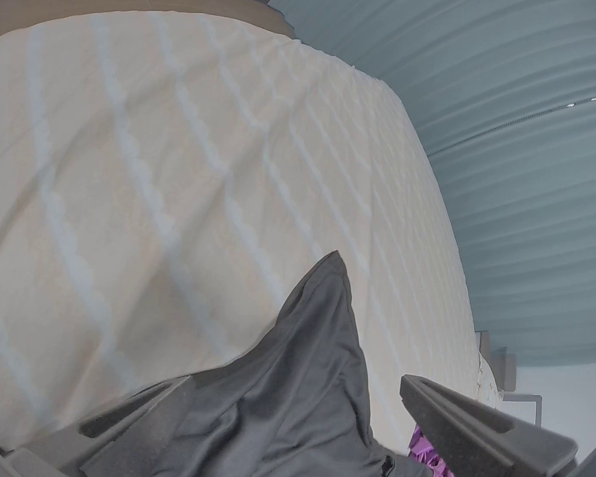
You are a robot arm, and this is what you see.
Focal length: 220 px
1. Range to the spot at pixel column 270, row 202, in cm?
24.4cm
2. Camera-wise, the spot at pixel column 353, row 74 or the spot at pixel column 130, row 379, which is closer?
the spot at pixel column 130, row 379
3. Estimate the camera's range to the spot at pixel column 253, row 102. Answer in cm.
26.7cm
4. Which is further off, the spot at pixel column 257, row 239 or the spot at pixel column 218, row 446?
the spot at pixel column 257, row 239
